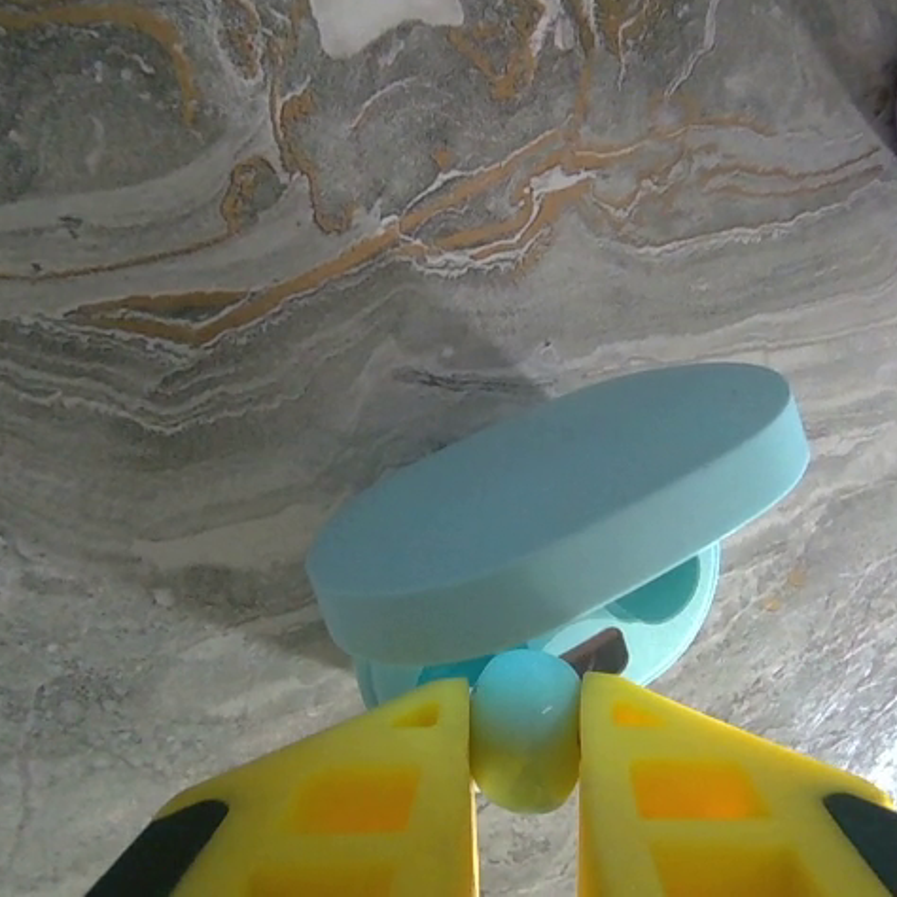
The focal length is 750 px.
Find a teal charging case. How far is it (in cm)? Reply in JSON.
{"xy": [561, 532], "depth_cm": 6.7}
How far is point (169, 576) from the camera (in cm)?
10.3
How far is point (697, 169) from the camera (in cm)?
12.6
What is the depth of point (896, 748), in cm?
17.0
